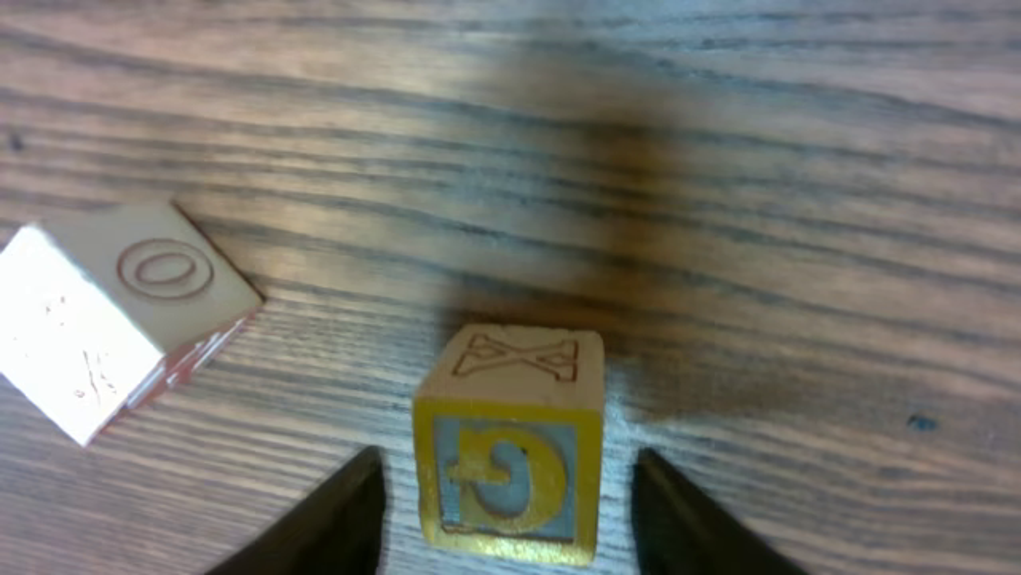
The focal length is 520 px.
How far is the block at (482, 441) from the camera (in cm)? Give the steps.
Actual size: about 2.9 cm
Edges: (415, 437), (599, 448)
Size in pixels = sqrt((599 - 415)^2 + (448 - 437)^2) = 184 px
Depth = focal length * actual size / size in pixels = 520 * 2.9 / 184 = 8.2 cm
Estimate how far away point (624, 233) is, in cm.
10.0
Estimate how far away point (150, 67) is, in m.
0.10
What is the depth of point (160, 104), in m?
0.11
